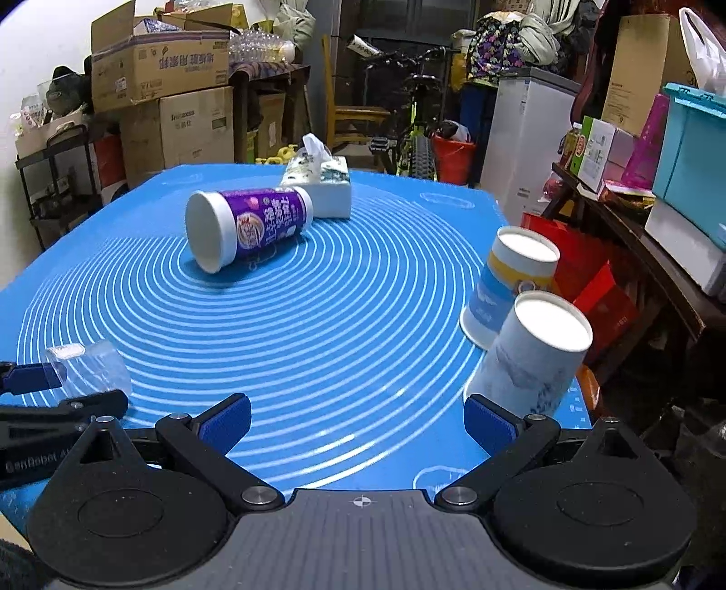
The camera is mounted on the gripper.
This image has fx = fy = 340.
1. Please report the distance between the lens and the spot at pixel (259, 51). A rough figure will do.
about 1015 mm
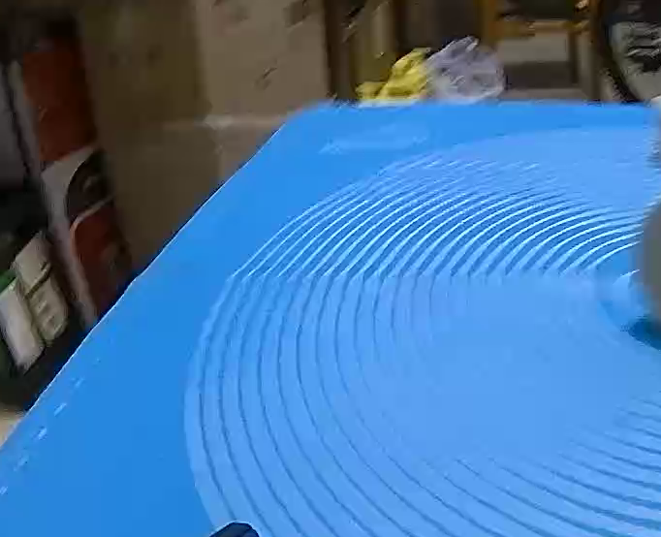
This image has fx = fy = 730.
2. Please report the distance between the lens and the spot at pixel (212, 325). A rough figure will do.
about 385 mm
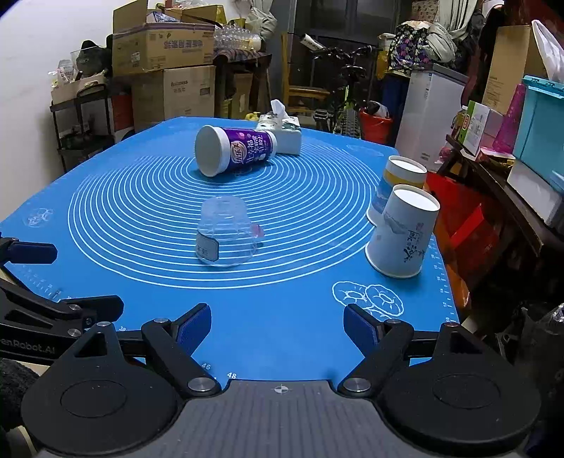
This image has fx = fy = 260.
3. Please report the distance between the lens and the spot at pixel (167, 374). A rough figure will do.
about 61 mm
